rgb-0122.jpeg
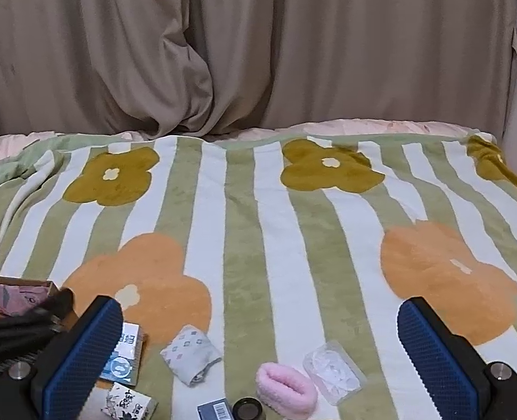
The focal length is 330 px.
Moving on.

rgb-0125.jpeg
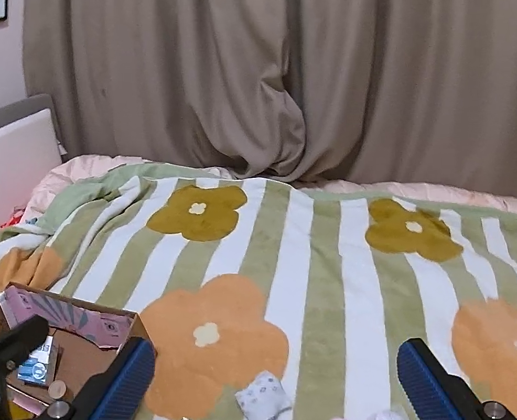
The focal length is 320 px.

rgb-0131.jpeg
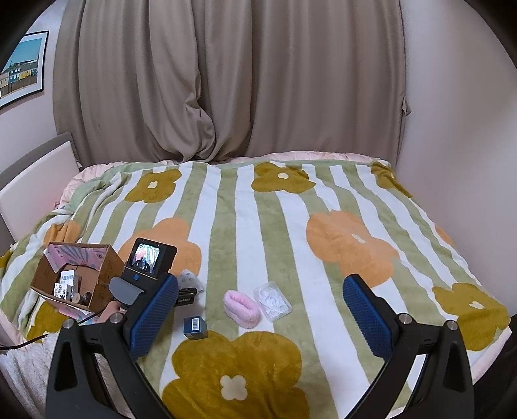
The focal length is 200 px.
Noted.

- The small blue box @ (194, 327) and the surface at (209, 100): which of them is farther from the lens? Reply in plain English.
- The surface at (209, 100) is farther.
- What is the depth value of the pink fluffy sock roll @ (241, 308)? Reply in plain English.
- Around 0.335m.
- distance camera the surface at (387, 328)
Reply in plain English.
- Close to 0.061m.
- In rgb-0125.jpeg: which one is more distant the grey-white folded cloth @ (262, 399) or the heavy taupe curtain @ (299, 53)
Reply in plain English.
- The heavy taupe curtain, I'd say.
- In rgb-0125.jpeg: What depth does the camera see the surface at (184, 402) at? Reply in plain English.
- It's about 0.388m away.
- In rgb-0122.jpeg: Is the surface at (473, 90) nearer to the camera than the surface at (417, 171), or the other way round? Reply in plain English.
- The surface at (417, 171) is nearer the lens.
